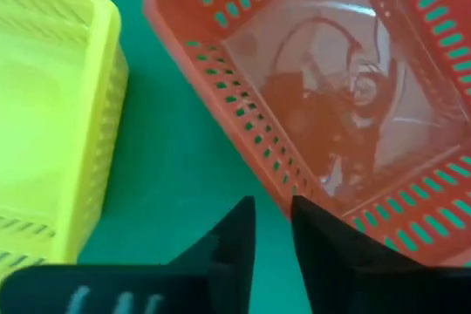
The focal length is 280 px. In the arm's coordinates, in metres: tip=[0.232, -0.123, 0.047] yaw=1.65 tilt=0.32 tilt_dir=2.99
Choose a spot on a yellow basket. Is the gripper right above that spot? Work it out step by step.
Yellow basket: pixel (47, 68)
Spot straight below the gripper: (257, 189)
Error right in the image: about -0.107 m
Error up in the image: about 0.062 m
Image right, in the arm's axes = (cos(yaw), sin(yaw)) = (cos(1.65), sin(1.65)) = (-0.079, 0.997)
Image up, in the arm's axes = (-sin(yaw), cos(yaw)) = (-0.997, -0.079)
Move = error right * image right + error up * image up = -0.107 * (-0.079, 0.997) + 0.062 * (-0.997, -0.079) = (-0.053, -0.112) m
Target = tip + move = (0.232, -0.123) + (-0.053, -0.112) = (0.179, -0.235) m
Distance to move = sqrt((-0.053)^2 + (-0.112)^2) = 0.124 m
Lined up (within 0.02 m)? 0.124 >= 0.02, so no
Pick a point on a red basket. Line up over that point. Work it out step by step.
Red basket: pixel (361, 94)
Spot straight below the gripper: (257, 189)
Error right in the image: about 0.049 m
Error up in the image: about 0.048 m
Image right, in the arm's axes = (cos(yaw), sin(yaw)) = (cos(1.65), sin(1.65)) = (-0.079, 0.997)
Image up, in the arm's axes = (-sin(yaw), cos(yaw)) = (-0.997, -0.079)
Move = error right * image right + error up * image up = 0.049 * (-0.079, 0.997) + 0.048 * (-0.997, -0.079) = (-0.052, 0.045) m
Target = tip + move = (0.232, -0.123) + (-0.052, 0.045) = (0.180, -0.078) m
Distance to move = sqrt((-0.052)^2 + 0.045^2) = 0.069 m
Lined up to begin with (within 0.02 m)? 0.069 >= 0.02, so no
